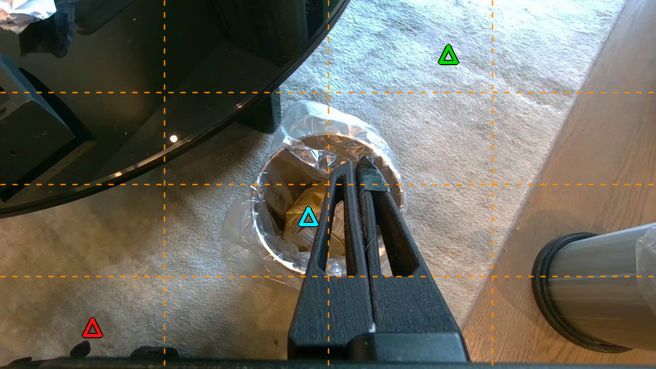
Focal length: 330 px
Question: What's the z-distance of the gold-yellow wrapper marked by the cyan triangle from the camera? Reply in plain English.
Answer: Somewhere near 47.5cm.

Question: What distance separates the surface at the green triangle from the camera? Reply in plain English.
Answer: Approximately 82.8cm.

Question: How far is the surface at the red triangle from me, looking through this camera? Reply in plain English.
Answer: 64.8cm or so.

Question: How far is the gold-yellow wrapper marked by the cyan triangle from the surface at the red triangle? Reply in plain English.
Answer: They're about 53.8cm apart.

